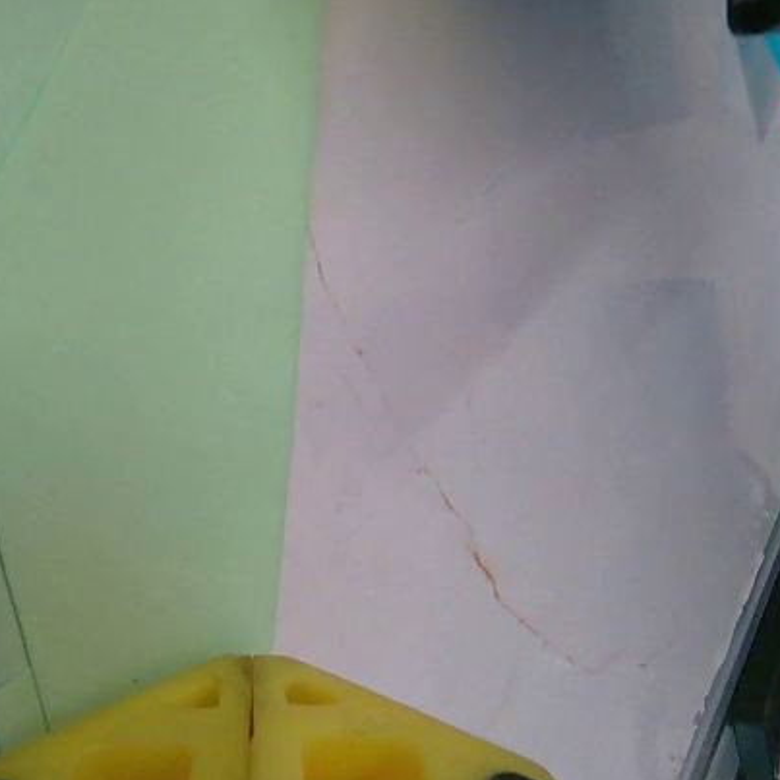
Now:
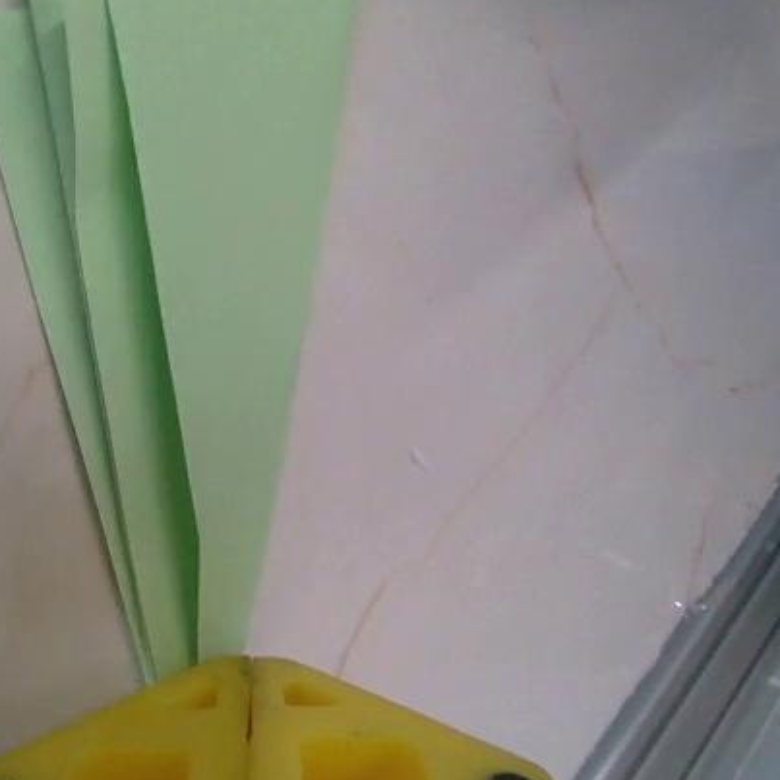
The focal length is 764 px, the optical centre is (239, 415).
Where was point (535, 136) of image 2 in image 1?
[432, 553]
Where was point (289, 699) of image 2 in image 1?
on the gripper
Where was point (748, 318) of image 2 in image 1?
[648, 596]
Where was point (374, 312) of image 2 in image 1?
out of view
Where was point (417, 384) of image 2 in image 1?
out of view
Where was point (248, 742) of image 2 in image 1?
on the gripper
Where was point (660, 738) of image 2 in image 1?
out of view
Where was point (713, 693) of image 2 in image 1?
out of view
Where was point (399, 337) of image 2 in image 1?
out of view
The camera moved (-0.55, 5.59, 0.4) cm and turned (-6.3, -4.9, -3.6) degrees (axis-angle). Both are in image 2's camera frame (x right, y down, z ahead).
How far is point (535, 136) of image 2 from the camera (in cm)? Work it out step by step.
In image 1: (432, 553)
Lens distortion: small
Without the rotation = (432, 553) rotated by (6.3, 4.9, 3.6) degrees = (493, 484)
Parallax in y = 484 − 136 = 348 px
Pixels from centre = 484 − 415 = 69 px
Depth = (focal length × move down − pixels from centre × move ahead) / parallax = (764 × 5.59 − 69 × 0.4) / 348 = (4270.76 − 27.6) / 348 = 4243.16 / 348 = 12.2 cm
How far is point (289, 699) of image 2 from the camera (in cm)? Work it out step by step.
In image 1: it moves with the camera, so can't triangulate
Depth by eye ≈ 8.1 cm
